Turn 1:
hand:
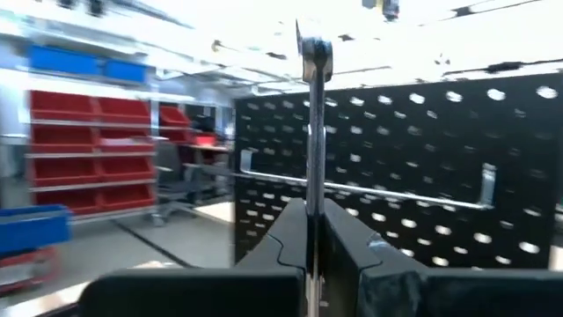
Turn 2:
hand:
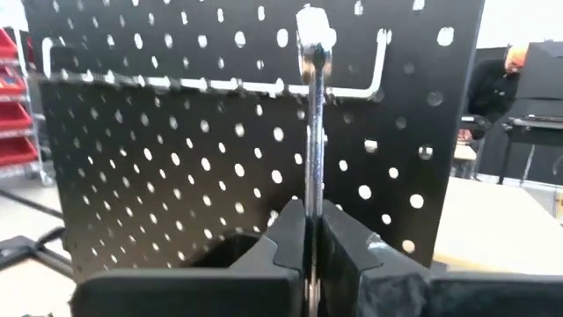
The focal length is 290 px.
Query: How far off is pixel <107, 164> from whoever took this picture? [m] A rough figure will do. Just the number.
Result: 0.2
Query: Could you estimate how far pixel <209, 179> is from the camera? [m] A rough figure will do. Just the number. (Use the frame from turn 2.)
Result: 0.2
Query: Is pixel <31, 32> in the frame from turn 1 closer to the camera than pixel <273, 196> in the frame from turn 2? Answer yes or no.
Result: no
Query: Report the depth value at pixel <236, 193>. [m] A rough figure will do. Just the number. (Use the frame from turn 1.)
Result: 0.4
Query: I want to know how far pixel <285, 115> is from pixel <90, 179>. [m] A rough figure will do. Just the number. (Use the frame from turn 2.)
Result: 0.2
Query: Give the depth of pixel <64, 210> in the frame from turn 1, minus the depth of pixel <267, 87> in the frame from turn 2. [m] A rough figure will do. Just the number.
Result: 2.0
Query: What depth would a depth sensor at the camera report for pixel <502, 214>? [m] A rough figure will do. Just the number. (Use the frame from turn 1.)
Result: 0.2
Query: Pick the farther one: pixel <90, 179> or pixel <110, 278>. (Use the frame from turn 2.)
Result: pixel <90, 179>
